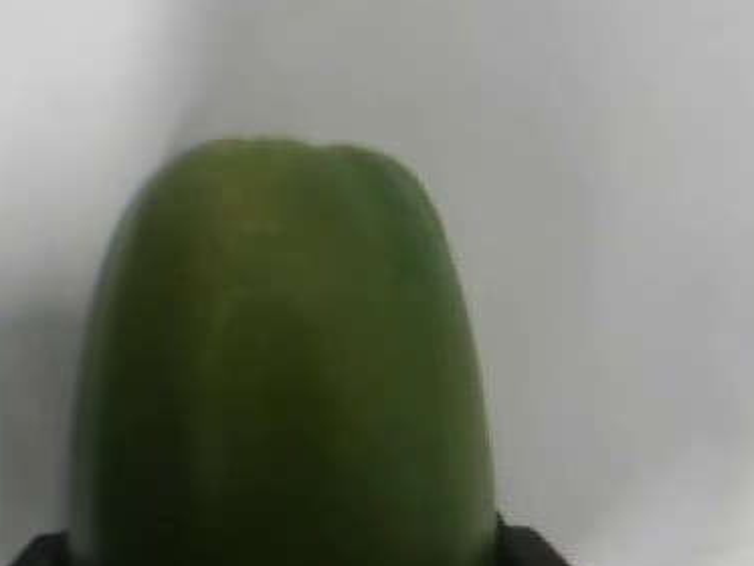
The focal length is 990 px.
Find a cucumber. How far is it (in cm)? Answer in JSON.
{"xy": [279, 500], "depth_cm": 9.1}
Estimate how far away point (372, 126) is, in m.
0.116
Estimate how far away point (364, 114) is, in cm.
11.5
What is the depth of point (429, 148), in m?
0.116
